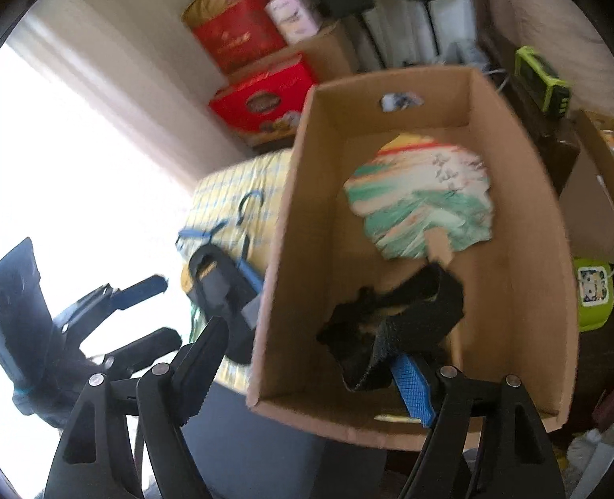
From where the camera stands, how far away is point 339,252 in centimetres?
30.0

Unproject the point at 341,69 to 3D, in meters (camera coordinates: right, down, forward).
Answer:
(0.100, -0.521, 0.571)

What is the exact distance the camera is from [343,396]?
0.223 m

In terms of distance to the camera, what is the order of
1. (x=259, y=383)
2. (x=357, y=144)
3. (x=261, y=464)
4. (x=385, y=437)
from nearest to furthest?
(x=385, y=437)
(x=259, y=383)
(x=261, y=464)
(x=357, y=144)

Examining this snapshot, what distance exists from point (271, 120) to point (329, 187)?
0.517 m

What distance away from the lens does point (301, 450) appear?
228 mm

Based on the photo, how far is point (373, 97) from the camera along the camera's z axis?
0.295 metres

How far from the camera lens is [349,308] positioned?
25.6 cm

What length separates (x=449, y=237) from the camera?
24.3cm

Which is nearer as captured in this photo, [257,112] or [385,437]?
[385,437]

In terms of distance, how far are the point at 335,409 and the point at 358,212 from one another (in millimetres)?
229

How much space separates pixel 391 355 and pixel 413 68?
0.338 m

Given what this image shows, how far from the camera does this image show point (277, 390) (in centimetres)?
18.3

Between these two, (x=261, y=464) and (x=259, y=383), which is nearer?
(x=259, y=383)

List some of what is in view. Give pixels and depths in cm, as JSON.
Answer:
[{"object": "box", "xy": [279, 269], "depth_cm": 19.9}, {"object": "fan", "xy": [422, 198], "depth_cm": 27.6}, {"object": "strap", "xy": [390, 325], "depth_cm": 9.8}, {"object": "cap", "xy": [223, 293], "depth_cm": 33.4}]

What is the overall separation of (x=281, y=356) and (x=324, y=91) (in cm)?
33.2

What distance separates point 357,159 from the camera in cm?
34.8

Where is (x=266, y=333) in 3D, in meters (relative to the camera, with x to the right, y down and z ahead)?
(-0.031, 0.064, 0.179)
